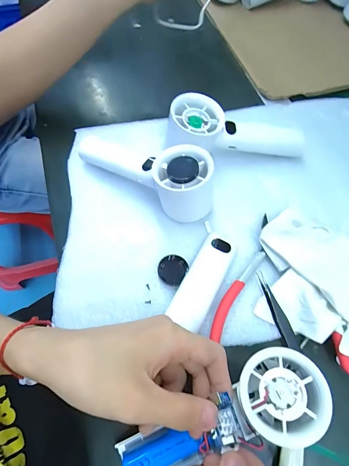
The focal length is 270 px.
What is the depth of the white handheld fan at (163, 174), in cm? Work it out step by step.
Endpoints: (79, 157), (214, 167)
Actual span: about 14.2 cm
Span in pixels = sqrt((214 - 79)^2 + (167 - 157)^2) = 135 px
Depth = focal length * actual span / span in pixels = 270 * 14.2 / 135 = 28.4 cm
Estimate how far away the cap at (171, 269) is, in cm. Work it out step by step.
Endpoints: (180, 256), (164, 283)
Actual span: about 3.0 cm
Span in pixels = sqrt((180 - 164)^2 + (283 - 256)^2) = 31 px
Depth = focal length * actual span / span in pixels = 270 * 3.0 / 31 = 26.1 cm
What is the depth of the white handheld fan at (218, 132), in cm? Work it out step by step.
Endpoints: (168, 119), (303, 133)
Actual span: about 15.5 cm
Span in pixels = sqrt((303 - 168)^2 + (133 - 119)^2) = 136 px
Depth = focal length * actual span / span in pixels = 270 * 15.5 / 136 = 30.8 cm
